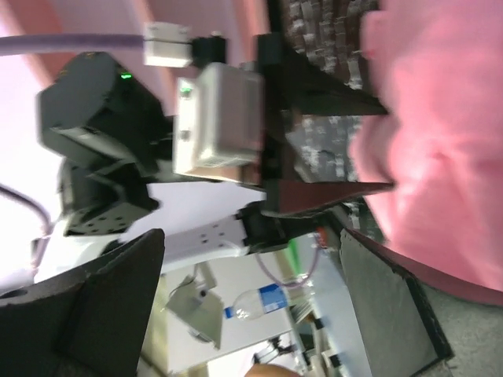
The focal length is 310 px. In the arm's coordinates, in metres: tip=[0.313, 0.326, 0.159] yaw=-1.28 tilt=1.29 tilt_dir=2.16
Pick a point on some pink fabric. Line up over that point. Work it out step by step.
Pink fabric: at (446, 159)
Spot straight below the gripper: (453, 170)
Error right in the image ≈ -0.007 m
Error up in the image ≈ 0.000 m
Image right, in the arm's axes = (cos(yaw), sin(yaw)) = (cos(-1.28), sin(-1.28)) = (0.287, -0.958)
Image up, in the arm's axes = (-sin(yaw), cos(yaw)) = (0.958, 0.287)
Move = error right × image right + error up × image up = -0.007 × (0.287, -0.958) + 0.000 × (0.958, 0.287) = (-0.002, 0.007) m
New position = tip + move = (0.313, 0.326) + (-0.002, 0.007) = (0.311, 0.333) m
Length of the move = √((-0.002)² + 0.007²) = 0.007 m
Lined up to begin with (within 0.02 m)? 0.007 < 0.02, so yes
